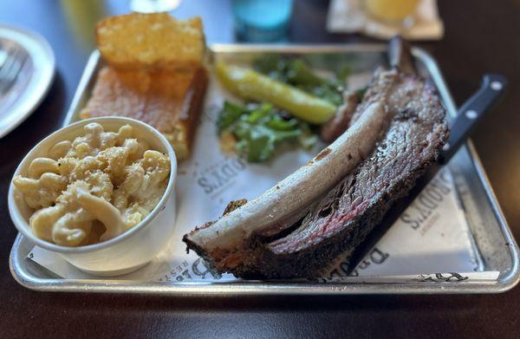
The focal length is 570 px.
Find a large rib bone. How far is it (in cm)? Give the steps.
Position in the image: (292, 191)
Endpoints: (202, 255), (386, 114)
Size in pixels = √((386 - 202)² + (255 - 114)²) = 232 px
Real size ≈ 16.3 cm
Distance = focal length · real size / size in pixels = 570 · 16.3 / 232 = 40.0 cm
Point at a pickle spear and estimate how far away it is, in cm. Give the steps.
Position in the image: (275, 94)
Endpoints: (217, 70), (332, 115)
Size in pixels = √((332 - 217)² + (115 - 70)²) = 123 px
Real size ≈ 11.3 cm
Distance = focal length · real size / size in pixels = 570 · 11.3 / 123 = 52.4 cm
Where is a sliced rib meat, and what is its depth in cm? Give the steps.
Position in the image: (351, 192)
Endpoints: (250, 277), (439, 103)
Size in pixels = √((439 - 250)² + (277 - 103)²) = 257 px
Real size ≈ 18.2 cm
Distance = focal length · real size / size in pixels = 570 · 18.2 / 257 = 40.4 cm
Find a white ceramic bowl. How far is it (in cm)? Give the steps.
Position in the image: (126, 242)
Endpoints: (30, 150), (159, 250)
Size in pixels = √((159 - 30)² + (250 - 150)²) = 163 px
Real size ≈ 11.3 cm
Distance = focal length · real size / size in pixels = 570 · 11.3 / 163 = 39.5 cm
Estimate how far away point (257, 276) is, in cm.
39.9
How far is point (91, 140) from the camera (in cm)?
40.8
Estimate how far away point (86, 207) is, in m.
0.364
